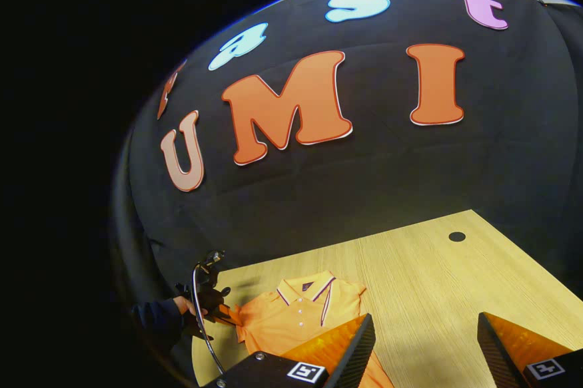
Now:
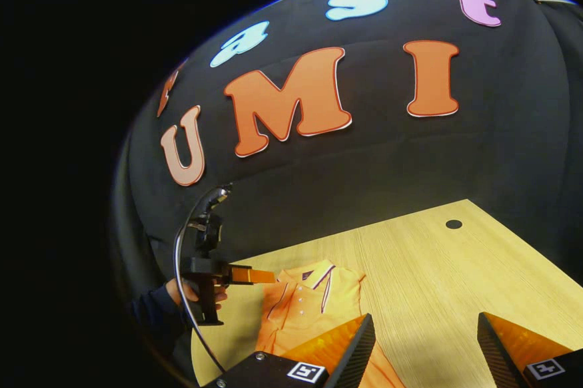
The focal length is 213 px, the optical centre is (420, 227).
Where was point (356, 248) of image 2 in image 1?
[357, 260]
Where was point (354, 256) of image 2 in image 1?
[355, 268]
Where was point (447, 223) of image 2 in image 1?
[450, 236]
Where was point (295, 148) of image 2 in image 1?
[294, 157]
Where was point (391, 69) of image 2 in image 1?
[393, 74]
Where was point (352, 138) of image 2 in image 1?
[353, 147]
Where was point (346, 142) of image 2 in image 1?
[346, 151]
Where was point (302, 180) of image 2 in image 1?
[303, 189]
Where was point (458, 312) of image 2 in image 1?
[458, 329]
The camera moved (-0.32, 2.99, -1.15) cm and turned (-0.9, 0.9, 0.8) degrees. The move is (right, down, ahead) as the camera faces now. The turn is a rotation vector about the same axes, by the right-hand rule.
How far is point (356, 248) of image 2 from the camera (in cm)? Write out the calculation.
Same point in image 1: (357, 260)
Lens distortion: too large to triangulate
Depth ≈ 61.3 cm
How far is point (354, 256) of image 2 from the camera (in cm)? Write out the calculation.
Same point in image 1: (355, 268)
Lens distortion: too large to triangulate
Depth ≈ 58.1 cm
